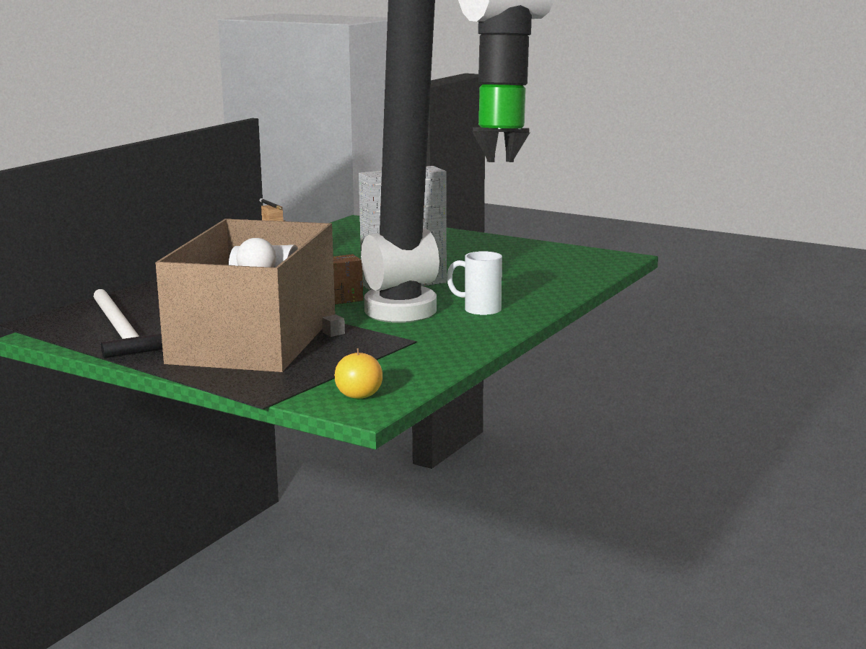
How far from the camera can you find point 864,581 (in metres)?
2.933

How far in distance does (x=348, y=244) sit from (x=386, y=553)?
874 mm

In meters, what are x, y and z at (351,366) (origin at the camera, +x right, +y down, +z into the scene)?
(-0.120, 0.062, 1.762)

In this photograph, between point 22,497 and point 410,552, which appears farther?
point 410,552

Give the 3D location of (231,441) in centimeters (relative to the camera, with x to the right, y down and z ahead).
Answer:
(-52.7, 30.7, 313.7)

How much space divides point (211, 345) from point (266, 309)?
0.380 ft

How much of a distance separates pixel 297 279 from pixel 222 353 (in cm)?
17.0

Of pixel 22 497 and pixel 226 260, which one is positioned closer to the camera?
pixel 226 260

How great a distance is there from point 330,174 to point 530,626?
6.790 ft

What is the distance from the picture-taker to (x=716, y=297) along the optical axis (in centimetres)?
517.7

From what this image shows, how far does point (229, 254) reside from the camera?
2175 millimetres

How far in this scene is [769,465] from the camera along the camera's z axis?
3.566 metres

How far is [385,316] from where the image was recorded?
2134 mm

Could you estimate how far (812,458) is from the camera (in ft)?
11.834

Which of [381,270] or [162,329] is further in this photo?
[381,270]

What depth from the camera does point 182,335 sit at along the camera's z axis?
6.271ft

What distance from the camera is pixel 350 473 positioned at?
3534 mm
